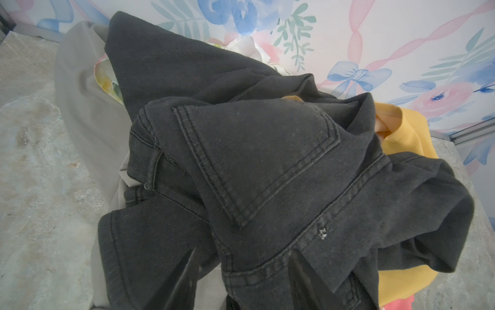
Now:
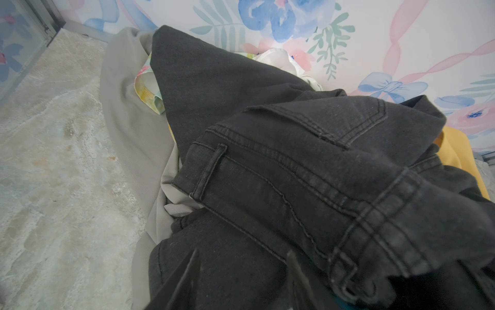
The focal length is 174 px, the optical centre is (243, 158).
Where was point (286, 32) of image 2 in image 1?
[249, 25]
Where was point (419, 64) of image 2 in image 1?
[380, 51]
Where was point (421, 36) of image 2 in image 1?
[379, 24]
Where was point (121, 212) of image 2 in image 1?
[85, 220]
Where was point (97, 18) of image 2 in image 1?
[50, 18]
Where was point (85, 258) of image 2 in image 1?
[47, 270]
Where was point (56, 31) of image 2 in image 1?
[5, 34]
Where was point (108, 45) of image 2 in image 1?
[63, 46]
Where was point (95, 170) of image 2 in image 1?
[54, 178]
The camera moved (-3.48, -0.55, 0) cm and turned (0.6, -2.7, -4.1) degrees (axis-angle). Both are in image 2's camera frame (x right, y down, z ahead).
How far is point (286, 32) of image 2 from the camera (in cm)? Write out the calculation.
In image 1: (249, 25)
Lens distortion: small, but non-square pixels can throw off triangulation
Depth by eye ≈ 30.9 cm
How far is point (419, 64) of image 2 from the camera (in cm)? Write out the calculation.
In image 1: (380, 51)
Lens distortion: small, but non-square pixels can throw off triangulation
Depth by eye ≈ 33.6 cm
